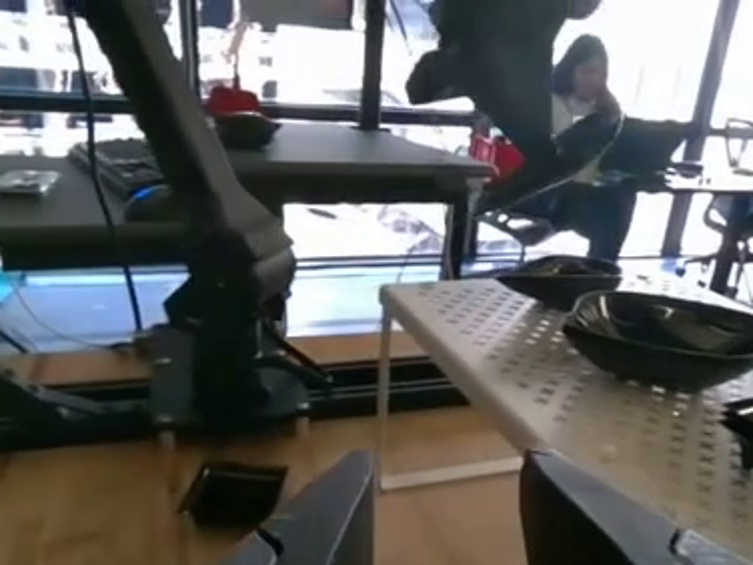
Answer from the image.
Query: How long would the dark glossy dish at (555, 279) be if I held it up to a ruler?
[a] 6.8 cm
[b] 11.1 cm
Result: [a] 6.8 cm
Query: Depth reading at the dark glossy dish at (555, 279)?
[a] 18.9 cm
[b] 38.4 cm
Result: [b] 38.4 cm
